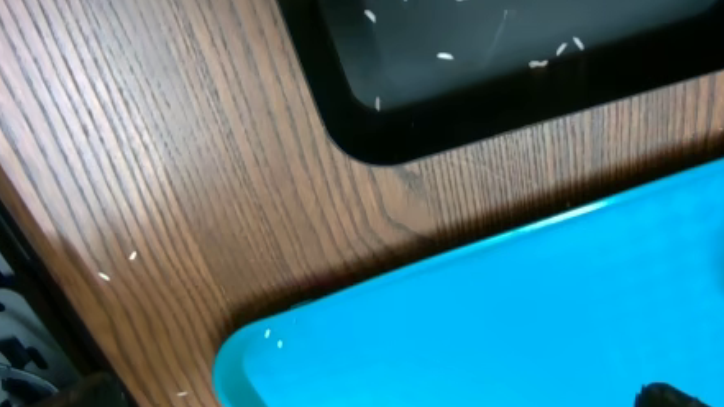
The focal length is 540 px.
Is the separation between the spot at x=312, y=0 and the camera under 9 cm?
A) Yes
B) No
B
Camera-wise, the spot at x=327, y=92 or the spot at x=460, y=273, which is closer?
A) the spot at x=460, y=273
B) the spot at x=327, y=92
B
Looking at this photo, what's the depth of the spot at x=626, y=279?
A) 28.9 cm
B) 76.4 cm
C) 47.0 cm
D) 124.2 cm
A
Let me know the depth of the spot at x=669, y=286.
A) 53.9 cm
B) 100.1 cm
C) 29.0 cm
C
